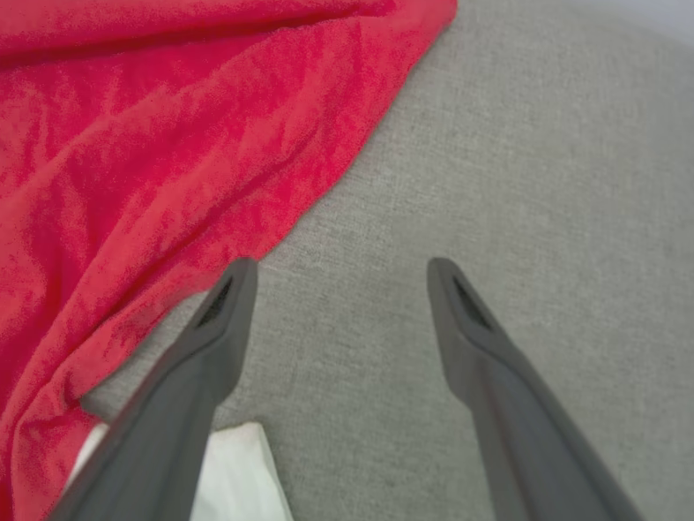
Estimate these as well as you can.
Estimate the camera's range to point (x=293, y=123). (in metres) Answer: Approx. 0.175 metres
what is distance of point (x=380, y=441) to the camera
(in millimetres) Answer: Approx. 162 millimetres
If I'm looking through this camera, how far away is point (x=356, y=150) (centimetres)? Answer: Approx. 18.1 centimetres
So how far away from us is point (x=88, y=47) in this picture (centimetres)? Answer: Approx. 16.3 centimetres
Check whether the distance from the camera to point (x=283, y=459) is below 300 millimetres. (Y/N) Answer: Y
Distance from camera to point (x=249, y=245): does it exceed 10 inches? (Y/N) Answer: N
